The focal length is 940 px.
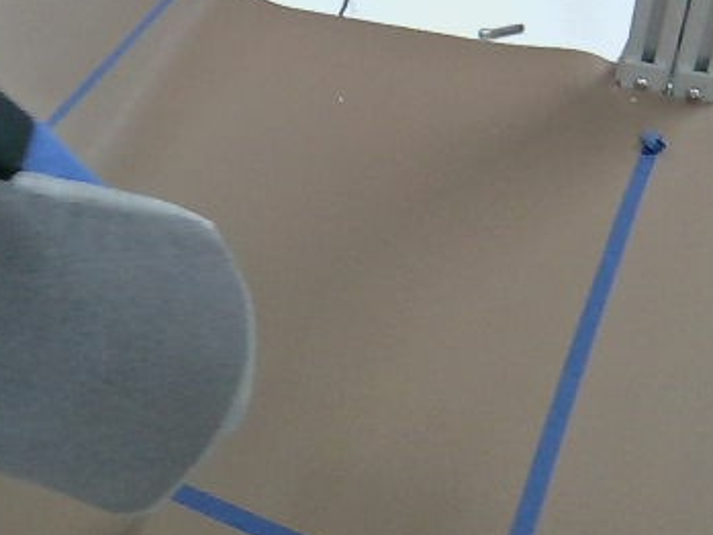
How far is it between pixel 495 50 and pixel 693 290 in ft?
0.80

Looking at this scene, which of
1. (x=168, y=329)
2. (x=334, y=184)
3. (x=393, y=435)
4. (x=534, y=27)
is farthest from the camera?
(x=534, y=27)

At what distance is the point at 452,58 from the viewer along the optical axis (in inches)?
27.16

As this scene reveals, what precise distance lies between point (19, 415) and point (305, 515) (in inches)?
7.85

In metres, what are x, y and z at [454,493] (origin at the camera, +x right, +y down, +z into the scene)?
(0.046, 0.108, 0.466)

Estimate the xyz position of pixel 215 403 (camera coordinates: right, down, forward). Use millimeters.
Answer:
(-47, 45, 316)

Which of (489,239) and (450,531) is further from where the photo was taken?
(489,239)

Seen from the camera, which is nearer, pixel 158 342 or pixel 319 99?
pixel 158 342

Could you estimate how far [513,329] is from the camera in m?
0.53

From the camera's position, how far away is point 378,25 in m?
0.72

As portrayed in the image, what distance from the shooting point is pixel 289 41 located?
2.354 feet

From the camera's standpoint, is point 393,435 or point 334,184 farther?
point 334,184

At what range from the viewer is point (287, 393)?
0.51 metres

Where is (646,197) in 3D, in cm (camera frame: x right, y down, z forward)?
(17.3, -4.3, 58.6)

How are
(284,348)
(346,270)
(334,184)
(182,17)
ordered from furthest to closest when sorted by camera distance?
(182,17) > (334,184) > (346,270) > (284,348)

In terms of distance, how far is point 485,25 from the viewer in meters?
0.89

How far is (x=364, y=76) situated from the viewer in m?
0.68

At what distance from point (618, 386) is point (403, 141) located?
0.22 m

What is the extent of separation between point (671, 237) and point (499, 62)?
0.19 metres

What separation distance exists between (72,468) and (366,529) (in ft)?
0.59

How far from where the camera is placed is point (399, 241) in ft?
1.88

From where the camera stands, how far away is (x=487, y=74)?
674 mm

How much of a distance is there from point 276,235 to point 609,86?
0.831ft
